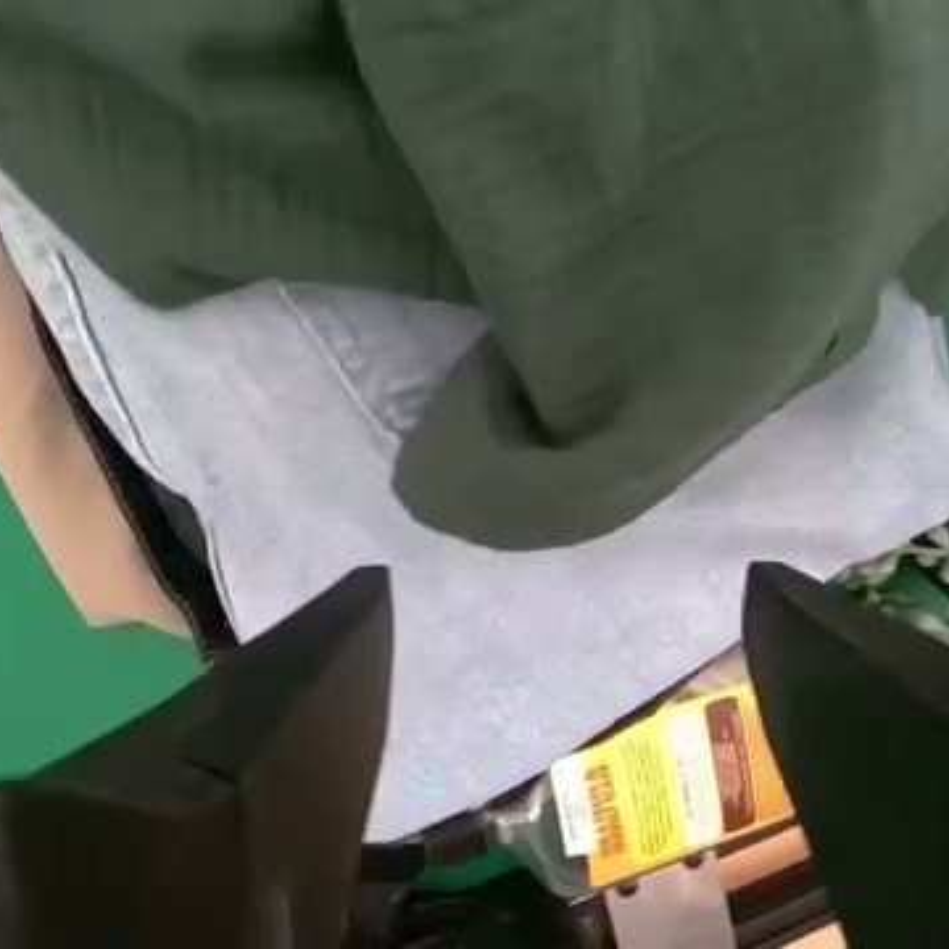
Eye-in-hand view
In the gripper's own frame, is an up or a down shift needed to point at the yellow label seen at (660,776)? It's down.
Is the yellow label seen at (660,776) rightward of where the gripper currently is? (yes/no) yes
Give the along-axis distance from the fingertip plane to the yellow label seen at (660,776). Around 15.8 cm forward.
